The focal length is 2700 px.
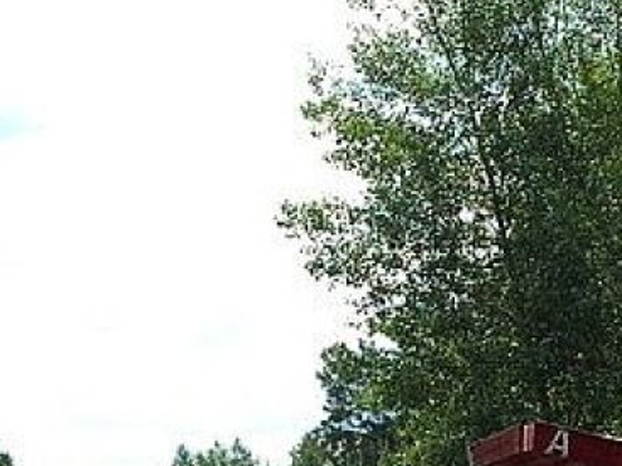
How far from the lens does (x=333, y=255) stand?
108 feet

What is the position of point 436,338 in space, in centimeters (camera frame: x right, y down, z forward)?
(153, 128, 3272)

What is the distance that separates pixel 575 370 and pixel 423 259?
2.32 meters

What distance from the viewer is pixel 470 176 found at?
3305 cm

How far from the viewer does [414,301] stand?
3286cm

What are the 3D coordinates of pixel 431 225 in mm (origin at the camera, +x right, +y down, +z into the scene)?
(1468, -93, 32829)

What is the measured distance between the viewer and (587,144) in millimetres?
32965

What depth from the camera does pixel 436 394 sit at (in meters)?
32.8

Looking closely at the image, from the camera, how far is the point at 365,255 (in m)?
32.9

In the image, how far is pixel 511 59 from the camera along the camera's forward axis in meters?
33.3

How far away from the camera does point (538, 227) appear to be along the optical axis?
32384mm

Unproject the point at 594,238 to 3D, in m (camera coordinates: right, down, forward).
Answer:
(3.41, 0.07, 32.43)

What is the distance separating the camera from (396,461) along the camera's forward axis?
1329 inches
